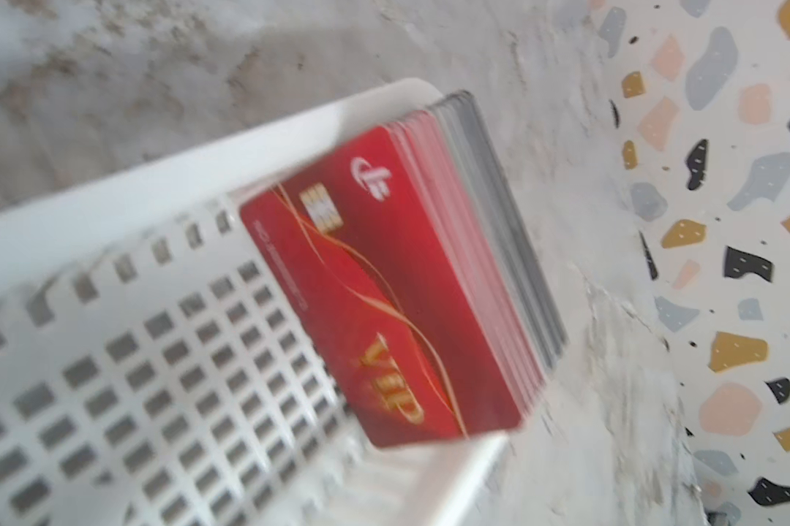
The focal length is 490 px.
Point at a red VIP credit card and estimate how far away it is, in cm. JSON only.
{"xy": [343, 226], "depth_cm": 12.9}
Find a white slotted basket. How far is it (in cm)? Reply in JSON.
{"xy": [60, 488], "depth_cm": 10.2}
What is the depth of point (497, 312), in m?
0.14
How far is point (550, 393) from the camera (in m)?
0.27
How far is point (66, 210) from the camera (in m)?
0.08
